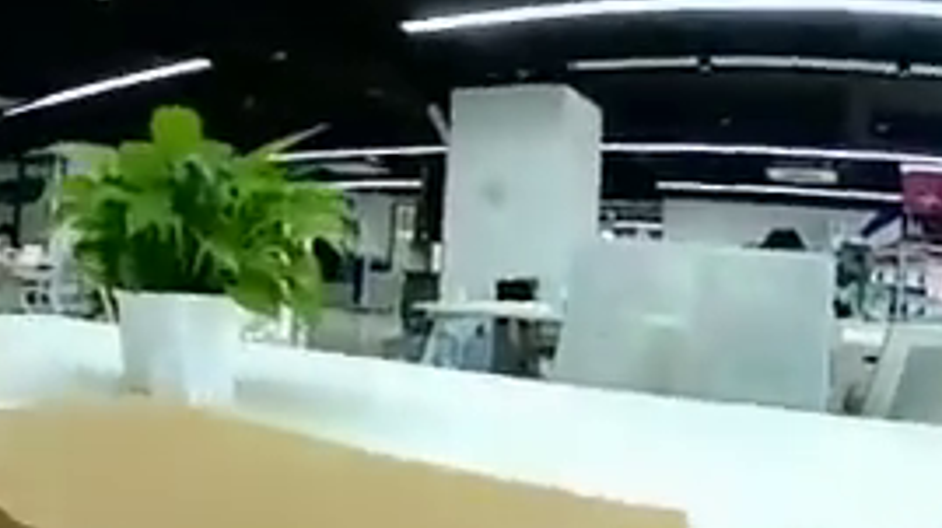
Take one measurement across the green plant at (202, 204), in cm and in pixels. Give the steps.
Real span ≈ 16.6 cm
Edges: (188, 290), (213, 142)
Span in pixels = √((213 − 188)² + (290 − 142)²) = 150 px
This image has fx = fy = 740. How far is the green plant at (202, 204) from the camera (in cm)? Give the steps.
Distance = focal length × real span ÷ span in pixels = 740 × 16.6 ÷ 150 = 81.9 cm
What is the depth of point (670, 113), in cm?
532.3
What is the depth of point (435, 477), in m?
0.27
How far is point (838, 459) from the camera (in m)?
0.68
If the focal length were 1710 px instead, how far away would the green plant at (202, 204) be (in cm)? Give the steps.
Distance = focal length × real span ÷ span in pixels = 1710 × 16.6 ÷ 150 = 189.2 cm
